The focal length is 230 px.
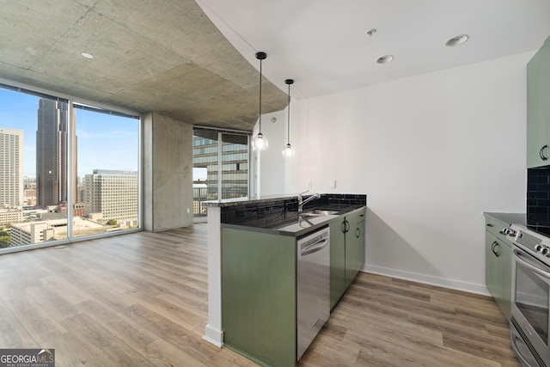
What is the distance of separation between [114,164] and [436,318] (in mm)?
6381

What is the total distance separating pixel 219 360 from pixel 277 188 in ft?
12.1

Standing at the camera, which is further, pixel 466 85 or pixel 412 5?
pixel 466 85

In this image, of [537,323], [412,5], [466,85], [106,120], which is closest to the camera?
[537,323]

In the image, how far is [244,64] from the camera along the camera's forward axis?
11.0 feet

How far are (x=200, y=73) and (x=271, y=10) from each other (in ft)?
6.73

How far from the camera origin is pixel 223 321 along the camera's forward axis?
180 centimetres

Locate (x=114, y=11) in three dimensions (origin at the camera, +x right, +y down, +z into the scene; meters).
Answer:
(-1.63, -1.75, 2.35)

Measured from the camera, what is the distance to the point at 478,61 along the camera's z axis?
8.82 feet

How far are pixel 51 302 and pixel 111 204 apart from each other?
3.37 meters

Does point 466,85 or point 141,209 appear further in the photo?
point 141,209

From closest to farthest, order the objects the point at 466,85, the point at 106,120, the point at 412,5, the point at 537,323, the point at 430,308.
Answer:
the point at 537,323 < the point at 412,5 < the point at 430,308 < the point at 466,85 < the point at 106,120

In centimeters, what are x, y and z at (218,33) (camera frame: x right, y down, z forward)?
(-65, -173, 265)

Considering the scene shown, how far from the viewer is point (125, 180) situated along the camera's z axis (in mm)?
5605

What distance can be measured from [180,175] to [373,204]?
5111mm

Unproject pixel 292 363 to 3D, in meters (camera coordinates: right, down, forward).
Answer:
(0.11, 1.16, 1.50)

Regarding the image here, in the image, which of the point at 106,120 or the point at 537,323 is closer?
the point at 537,323

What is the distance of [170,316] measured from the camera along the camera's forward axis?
2172 millimetres

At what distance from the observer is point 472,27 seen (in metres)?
2.13

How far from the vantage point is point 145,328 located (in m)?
1.98

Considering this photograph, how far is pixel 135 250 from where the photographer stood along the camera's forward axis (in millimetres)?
4238

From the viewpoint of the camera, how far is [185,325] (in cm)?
204

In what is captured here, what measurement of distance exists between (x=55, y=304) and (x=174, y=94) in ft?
12.2
